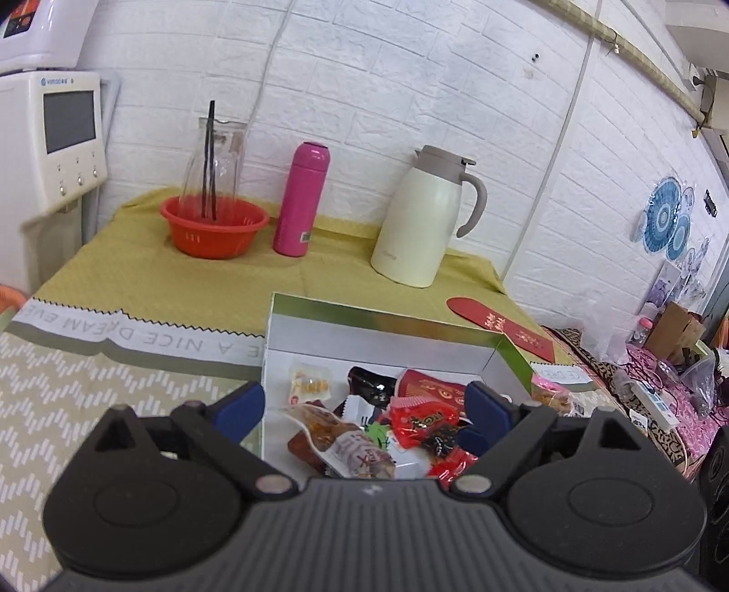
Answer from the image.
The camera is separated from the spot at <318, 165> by 522 millimetres.
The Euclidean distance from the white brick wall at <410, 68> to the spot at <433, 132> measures 141 millimetres.
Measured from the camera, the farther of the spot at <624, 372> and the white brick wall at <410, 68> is the spot at <624, 372>.
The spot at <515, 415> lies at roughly 102 millimetres from the camera.
